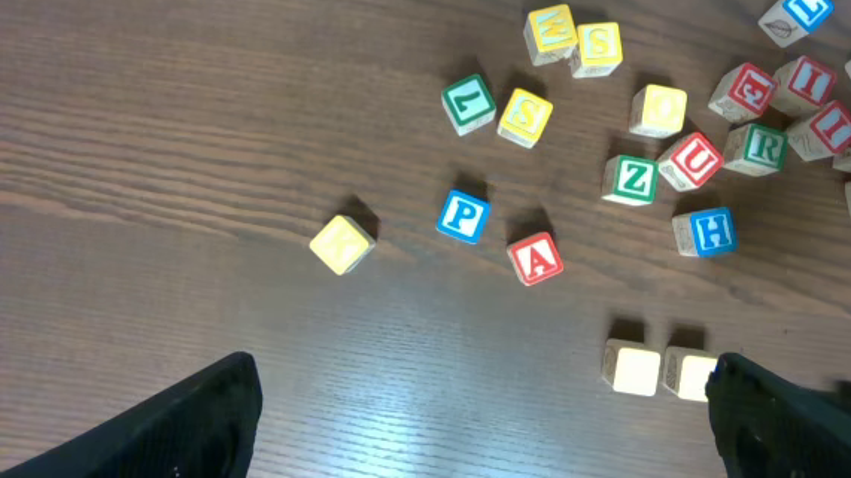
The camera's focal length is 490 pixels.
The yellow cube seen at (528, 110) — how wide is it in reality, in m? Answer: Best guess: 0.029 meters.
i need the depth for the yellow cube seen at (528, 110)
Use m. Answer: About 0.342 meters.
